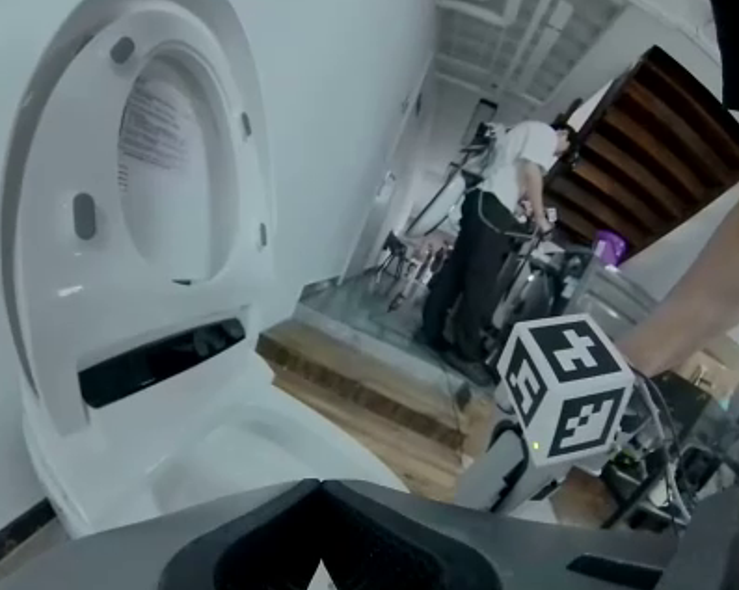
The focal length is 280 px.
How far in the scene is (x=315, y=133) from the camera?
93.5 cm

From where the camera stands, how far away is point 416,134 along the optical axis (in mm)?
2755

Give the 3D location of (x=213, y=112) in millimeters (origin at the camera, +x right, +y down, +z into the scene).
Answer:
(-212, -278, 347)

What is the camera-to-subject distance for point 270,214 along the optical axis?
463mm

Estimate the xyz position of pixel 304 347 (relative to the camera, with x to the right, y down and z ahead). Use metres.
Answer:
(-0.287, 0.230, 1.215)

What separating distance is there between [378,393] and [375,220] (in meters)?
1.860

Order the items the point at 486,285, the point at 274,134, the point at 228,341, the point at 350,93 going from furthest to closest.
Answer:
the point at 486,285 → the point at 350,93 → the point at 274,134 → the point at 228,341

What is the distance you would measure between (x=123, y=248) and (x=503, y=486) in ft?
1.367

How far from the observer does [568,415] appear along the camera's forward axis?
0.507 feet

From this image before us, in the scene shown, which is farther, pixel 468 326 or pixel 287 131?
pixel 468 326

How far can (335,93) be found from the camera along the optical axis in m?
0.947

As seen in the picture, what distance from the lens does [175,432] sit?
0.271 meters

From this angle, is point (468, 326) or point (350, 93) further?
point (468, 326)

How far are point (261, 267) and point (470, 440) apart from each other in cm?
110.1

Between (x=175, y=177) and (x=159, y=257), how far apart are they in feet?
0.386

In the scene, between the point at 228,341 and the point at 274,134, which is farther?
the point at 274,134

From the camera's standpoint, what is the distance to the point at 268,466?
457mm

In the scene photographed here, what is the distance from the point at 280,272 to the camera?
1110mm

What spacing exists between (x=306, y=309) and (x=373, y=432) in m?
0.750

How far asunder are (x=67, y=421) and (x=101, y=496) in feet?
0.281

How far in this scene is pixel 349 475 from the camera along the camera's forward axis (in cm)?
43.1

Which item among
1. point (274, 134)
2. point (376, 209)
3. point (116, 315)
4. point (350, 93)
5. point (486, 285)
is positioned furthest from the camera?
point (376, 209)

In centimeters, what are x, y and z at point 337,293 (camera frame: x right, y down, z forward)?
(-22.2, -1.6, 201.0)
